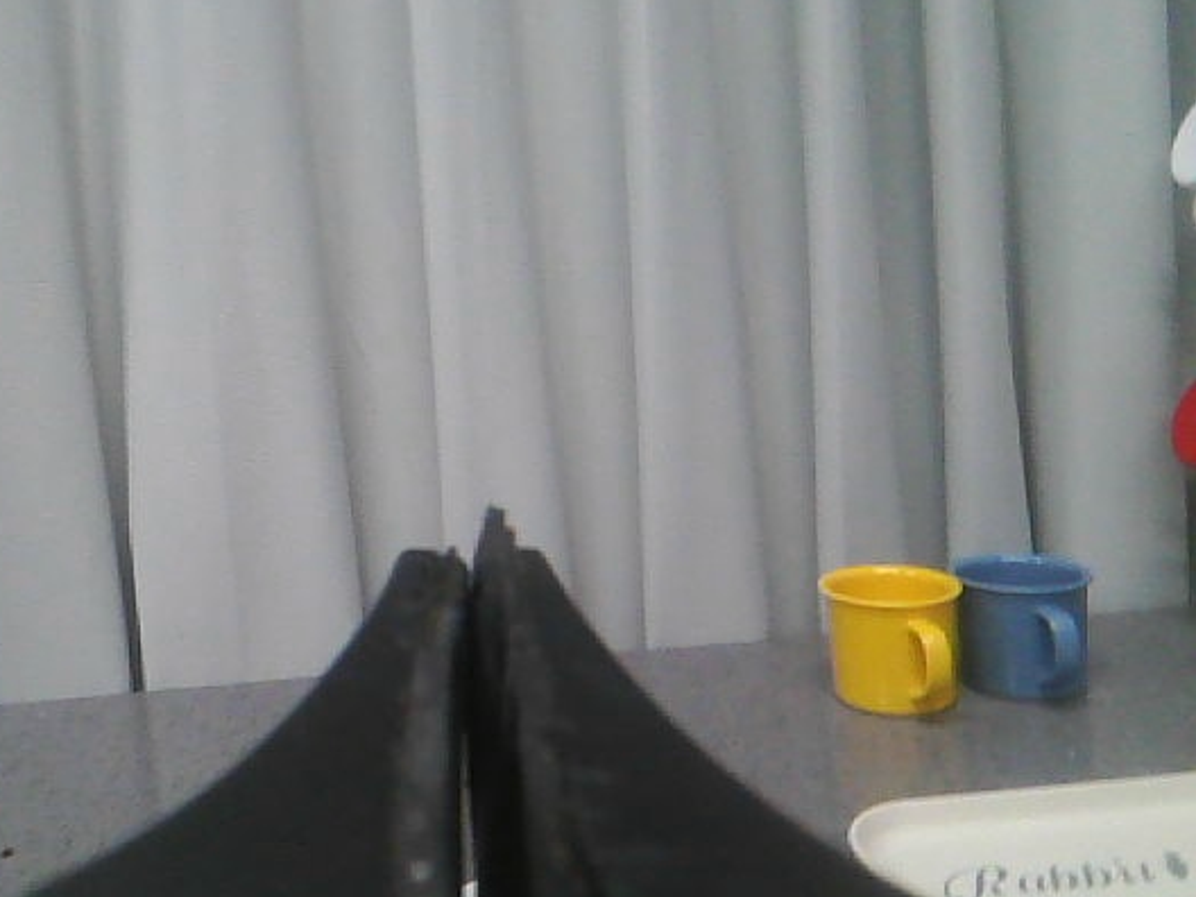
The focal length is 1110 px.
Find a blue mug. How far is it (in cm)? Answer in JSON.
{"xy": [1024, 601], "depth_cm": 62.0}
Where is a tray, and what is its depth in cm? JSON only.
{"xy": [1074, 877], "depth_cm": 44.6}
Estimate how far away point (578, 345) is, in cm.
76.1
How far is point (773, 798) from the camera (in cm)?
54.4
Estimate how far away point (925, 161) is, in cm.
75.5
